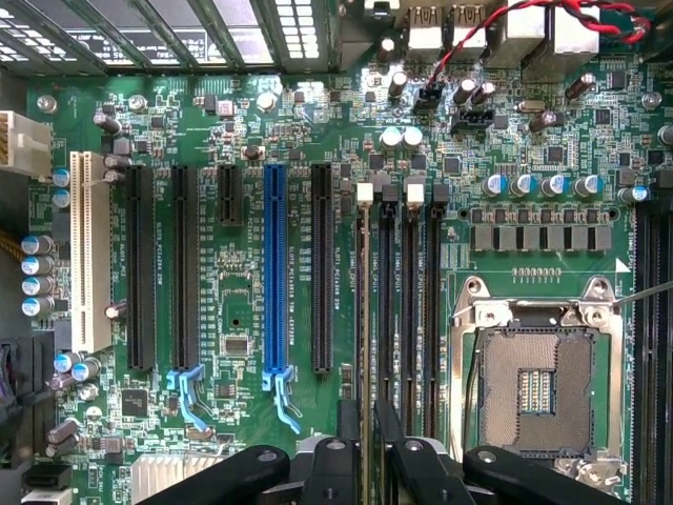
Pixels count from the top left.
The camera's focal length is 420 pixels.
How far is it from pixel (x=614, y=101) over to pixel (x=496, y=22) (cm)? 6.8 cm
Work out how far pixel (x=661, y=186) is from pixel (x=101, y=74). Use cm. 25.4 cm
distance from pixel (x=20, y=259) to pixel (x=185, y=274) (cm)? 7.8 cm
